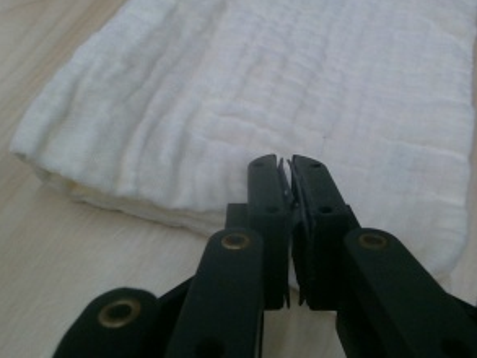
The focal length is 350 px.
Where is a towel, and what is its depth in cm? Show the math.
Location: (249, 62)
Opposite edges: (42, 92), (472, 123)
Apparent size = sqrt((472 - 42)**2 + (123 - 92)**2) = 431 px
True size ~ 15.5 cm
Distance from the camera = focal length * true size / apparent size = 350 * 15.5 / 431 = 12.6 cm
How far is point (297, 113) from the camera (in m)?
0.117
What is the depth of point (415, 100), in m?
0.142
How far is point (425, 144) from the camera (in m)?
0.133
